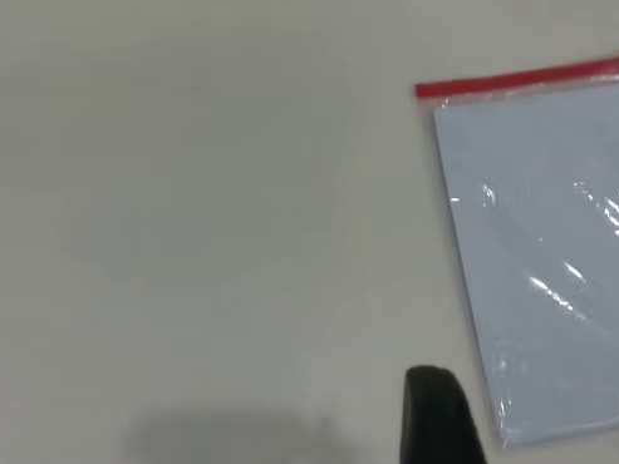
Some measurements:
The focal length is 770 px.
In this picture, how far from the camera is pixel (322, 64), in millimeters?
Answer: ~518 millimeters
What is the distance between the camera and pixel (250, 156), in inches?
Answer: ~19.6 inches
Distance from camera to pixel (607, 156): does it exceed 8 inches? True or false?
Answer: True
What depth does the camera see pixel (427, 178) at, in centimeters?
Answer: ~50.0 centimeters
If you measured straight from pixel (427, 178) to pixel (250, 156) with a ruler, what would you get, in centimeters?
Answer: ~11.6 centimeters
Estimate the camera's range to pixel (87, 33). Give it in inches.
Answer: ~20.3 inches
